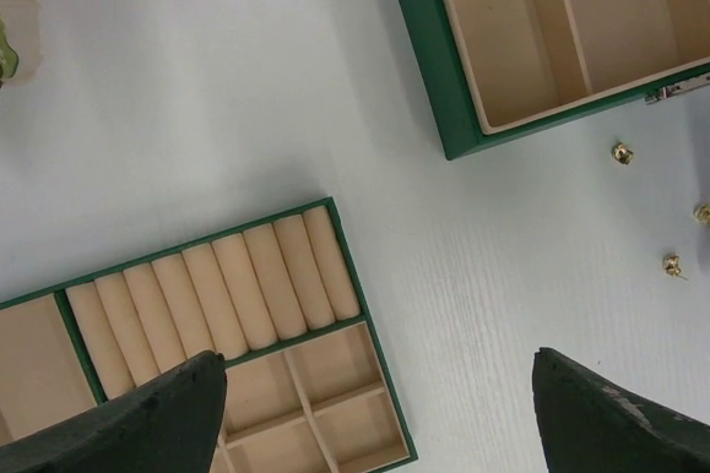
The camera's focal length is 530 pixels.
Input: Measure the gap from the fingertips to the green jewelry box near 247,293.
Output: 0.150 metres
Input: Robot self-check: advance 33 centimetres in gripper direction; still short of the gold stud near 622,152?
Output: no
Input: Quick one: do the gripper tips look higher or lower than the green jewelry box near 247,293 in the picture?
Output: lower
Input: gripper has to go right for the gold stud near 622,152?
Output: yes
